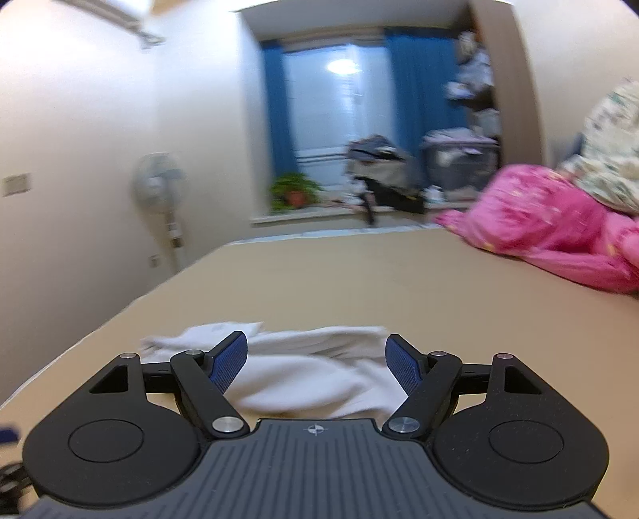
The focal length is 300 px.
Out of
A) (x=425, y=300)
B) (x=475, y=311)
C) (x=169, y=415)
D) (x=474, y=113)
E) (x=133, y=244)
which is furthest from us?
(x=474, y=113)

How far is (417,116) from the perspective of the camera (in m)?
2.290

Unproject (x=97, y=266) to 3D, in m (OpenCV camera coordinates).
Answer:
(-1.369, -0.005, 1.505)

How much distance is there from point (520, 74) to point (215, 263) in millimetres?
2448

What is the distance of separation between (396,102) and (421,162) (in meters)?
0.613

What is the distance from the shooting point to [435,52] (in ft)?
6.918

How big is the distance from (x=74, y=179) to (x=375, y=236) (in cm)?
175.5

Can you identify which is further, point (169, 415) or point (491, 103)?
point (491, 103)

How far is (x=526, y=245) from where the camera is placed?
0.828 meters

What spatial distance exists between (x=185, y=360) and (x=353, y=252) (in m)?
1.099

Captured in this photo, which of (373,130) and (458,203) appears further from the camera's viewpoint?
(373,130)

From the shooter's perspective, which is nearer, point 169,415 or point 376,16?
point 169,415

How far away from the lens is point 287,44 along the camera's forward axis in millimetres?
2369

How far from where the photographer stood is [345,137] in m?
2.576

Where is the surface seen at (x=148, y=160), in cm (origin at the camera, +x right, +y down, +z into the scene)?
(-116.6, -74.3, 175.0)

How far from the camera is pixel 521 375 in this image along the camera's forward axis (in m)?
0.071

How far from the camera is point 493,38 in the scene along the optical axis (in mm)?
1465

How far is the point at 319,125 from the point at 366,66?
77.0 cm

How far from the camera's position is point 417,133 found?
232.8 cm

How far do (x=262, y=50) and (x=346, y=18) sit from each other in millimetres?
868

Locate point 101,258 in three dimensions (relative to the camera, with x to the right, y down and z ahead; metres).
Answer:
(-1.361, -0.058, 1.542)

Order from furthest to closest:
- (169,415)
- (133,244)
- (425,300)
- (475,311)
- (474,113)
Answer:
(474,113)
(133,244)
(425,300)
(475,311)
(169,415)

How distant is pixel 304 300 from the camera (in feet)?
2.525
